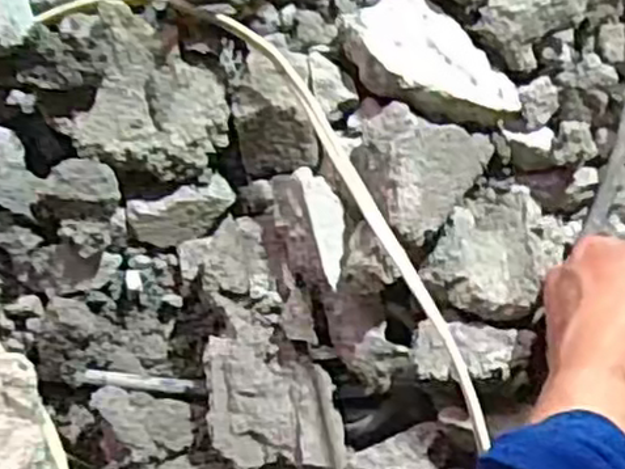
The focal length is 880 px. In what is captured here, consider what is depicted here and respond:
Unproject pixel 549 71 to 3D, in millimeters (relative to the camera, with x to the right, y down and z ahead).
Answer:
(137, -94, 506)

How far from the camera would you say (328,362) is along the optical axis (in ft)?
1.630

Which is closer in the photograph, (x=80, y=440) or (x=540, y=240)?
(x=540, y=240)

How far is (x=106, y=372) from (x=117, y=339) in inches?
0.80

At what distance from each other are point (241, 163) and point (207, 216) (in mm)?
37

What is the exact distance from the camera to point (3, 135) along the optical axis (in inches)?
19.47

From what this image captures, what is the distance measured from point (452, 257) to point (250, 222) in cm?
11.9

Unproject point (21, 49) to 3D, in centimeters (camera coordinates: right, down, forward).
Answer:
(-15.0, -9.6, 45.4)

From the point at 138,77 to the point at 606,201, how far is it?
27.3 centimetres

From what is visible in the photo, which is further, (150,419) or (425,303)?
(150,419)

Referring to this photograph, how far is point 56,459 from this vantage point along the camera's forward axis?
51.8cm

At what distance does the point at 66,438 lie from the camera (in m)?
0.529

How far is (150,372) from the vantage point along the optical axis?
52.8cm

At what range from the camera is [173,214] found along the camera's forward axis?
504 millimetres

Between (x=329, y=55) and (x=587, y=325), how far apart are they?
8.42 inches

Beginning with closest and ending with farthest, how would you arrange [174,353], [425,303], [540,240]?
[425,303] → [540,240] → [174,353]

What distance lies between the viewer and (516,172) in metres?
0.513

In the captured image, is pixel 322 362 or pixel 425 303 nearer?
pixel 425 303

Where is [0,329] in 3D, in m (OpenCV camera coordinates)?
(-0.183, 0.056, 0.513)

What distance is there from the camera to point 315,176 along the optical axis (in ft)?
1.603

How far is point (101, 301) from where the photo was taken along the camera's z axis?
51.9cm

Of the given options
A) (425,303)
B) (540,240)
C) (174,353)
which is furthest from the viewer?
(174,353)

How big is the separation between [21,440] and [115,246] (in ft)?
0.403
